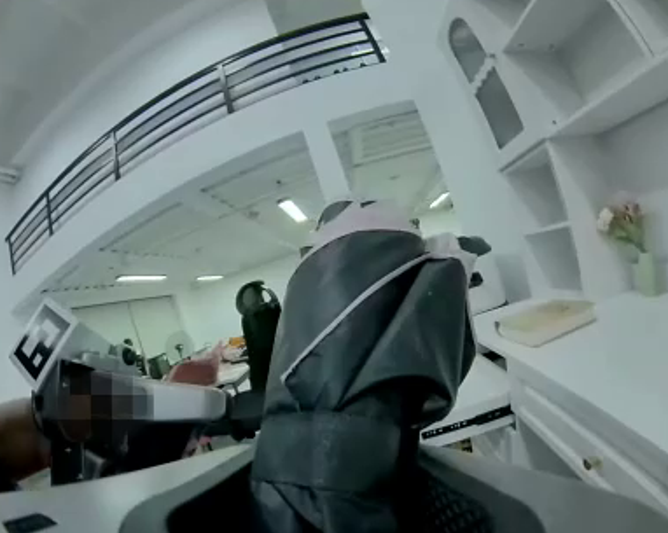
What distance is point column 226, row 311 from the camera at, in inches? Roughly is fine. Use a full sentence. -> Point column 226, row 311 has a depth from the camera of 240 inches.
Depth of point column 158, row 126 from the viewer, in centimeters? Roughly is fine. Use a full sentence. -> Point column 158, row 126 appears at a camera distance of 261 centimeters.
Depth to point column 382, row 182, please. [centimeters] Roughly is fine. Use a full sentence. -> Along the camera's viewing axis, point column 382, row 182 is 499 centimeters out.
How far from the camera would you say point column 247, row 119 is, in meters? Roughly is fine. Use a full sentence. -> In camera coordinates, point column 247, row 119 has a depth of 2.34 meters.
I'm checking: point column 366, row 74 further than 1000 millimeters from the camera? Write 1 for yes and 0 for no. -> 1
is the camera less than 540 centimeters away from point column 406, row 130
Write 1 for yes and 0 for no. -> 1
